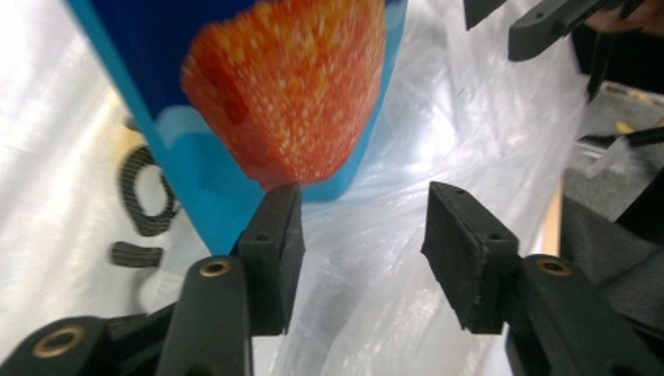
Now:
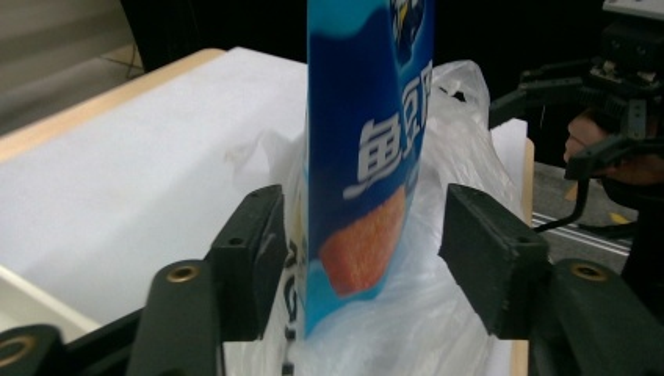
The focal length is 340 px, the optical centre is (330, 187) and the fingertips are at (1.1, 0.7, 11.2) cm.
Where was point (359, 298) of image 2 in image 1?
[311, 198]
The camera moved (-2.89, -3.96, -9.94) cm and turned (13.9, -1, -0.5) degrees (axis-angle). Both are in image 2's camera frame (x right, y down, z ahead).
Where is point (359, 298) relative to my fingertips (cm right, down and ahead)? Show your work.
Match in image 1: (311, 198)
Lens distortion: small
Corrected for the turn = (311, 198) rotated by (-13.9, 1, 0.5) degrees = (316, 283)
Parallax in x = 316 - 359 = -43 px
Pixels from centre = 316 - 330 = -14 px
Depth = (focal length × move right - pixels from centre × move ahead) / parallax = (340 × (-2.89) - (-14) × (-9.94)) / (-43) = (-982.6 - 139.16) / (-43) = -1121.76 / (-43) = 26.1 cm
Right of the camera = (x - centre x) × depth / focal length = (359 - 330) × 26.1 / 340 = 2.2 cm
Down from the camera = (y - centre y) × depth / focal length = (298 - 187) × 26.1 / 340 = 8.5 cm
From the fingertips = (right, down, depth) - fingertips = (2.2, 8.5, 26.1) - (1.1, 0.7, 11.2) = (1.1, 7.8, 14.9) cm
Between the fingers? no
